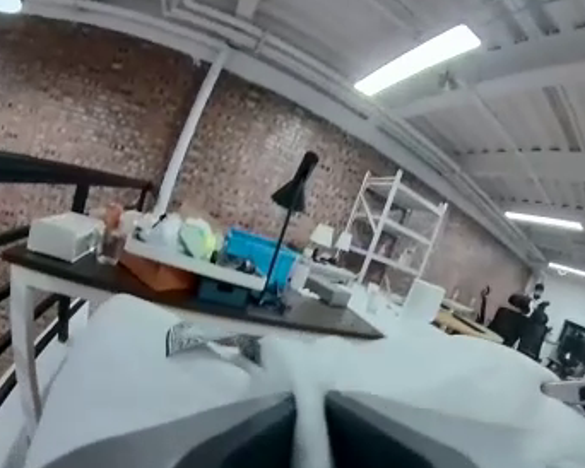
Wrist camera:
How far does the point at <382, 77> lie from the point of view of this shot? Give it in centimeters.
Around 188.3cm.
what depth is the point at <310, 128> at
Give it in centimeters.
I'd say 302.1cm.
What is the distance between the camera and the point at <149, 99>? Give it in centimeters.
I'd say 242.5cm.
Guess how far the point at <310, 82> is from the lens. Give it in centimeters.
The point at <310, 82> sits about 287.6cm away.
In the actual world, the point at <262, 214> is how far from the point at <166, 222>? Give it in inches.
I get 90.8in.
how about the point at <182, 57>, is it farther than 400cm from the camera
No.
